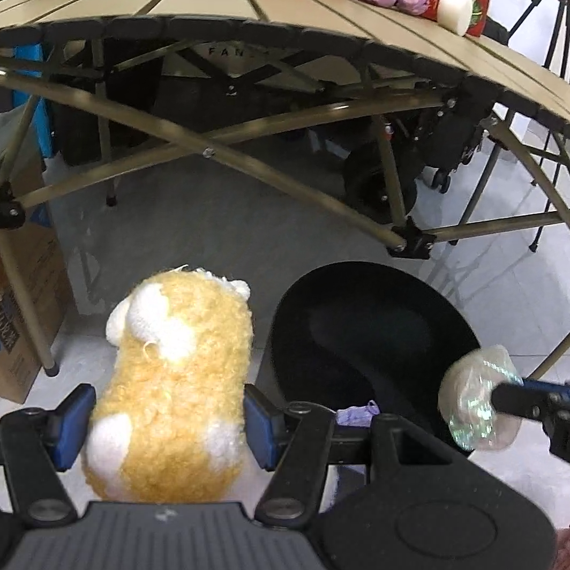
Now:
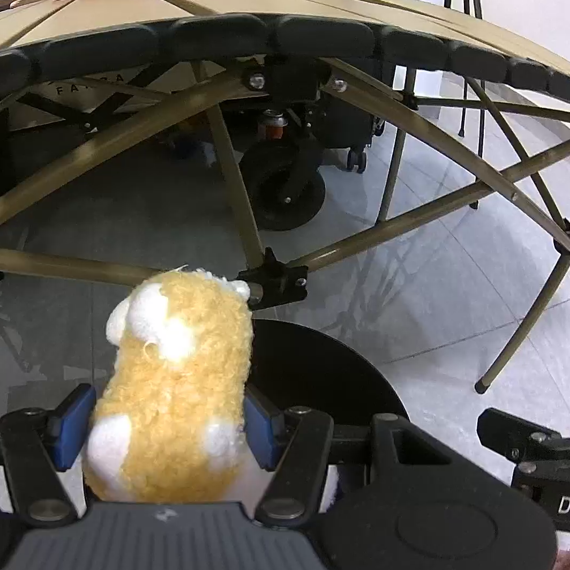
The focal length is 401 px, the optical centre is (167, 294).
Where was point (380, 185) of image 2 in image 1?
[460, 206]
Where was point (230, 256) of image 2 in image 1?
[327, 234]
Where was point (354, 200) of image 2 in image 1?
[433, 215]
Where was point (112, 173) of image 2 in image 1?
hidden
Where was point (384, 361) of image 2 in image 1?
hidden
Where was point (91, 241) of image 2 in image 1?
[203, 191]
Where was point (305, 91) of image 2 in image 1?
[474, 118]
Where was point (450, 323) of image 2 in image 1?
[496, 339]
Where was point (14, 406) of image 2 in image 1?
hidden
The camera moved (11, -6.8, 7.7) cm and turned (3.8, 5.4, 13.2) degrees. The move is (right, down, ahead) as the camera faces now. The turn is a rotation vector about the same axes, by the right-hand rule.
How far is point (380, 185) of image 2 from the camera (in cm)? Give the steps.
Same point in image 1: (460, 206)
Lens distortion: too large to triangulate
Depth by eye ≈ 89.8 cm
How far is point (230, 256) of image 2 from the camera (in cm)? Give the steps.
Same point in image 1: (327, 234)
Lens distortion: too large to triangulate
Depth by eye ≈ 76.1 cm
